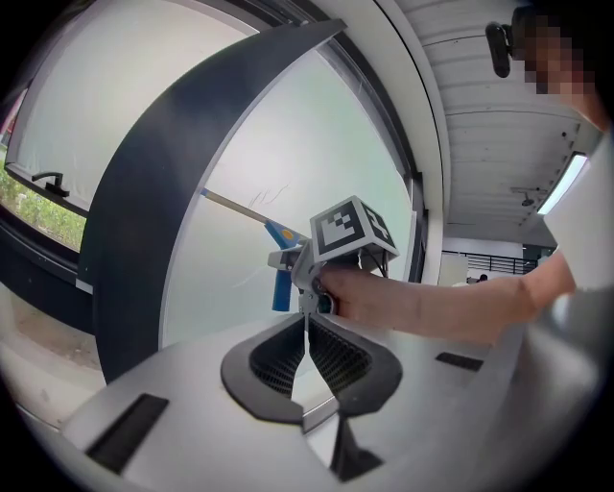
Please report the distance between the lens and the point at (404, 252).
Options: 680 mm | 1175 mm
1175 mm
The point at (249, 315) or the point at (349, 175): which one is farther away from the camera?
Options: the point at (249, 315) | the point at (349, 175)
the point at (349, 175)
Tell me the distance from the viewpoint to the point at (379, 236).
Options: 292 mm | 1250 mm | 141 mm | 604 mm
141 mm
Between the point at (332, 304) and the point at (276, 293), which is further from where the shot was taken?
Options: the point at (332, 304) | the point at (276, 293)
the point at (276, 293)
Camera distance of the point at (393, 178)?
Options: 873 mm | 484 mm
873 mm
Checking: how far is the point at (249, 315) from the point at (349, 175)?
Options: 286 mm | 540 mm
540 mm
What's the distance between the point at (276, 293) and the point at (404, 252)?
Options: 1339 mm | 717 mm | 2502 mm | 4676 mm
1339 mm
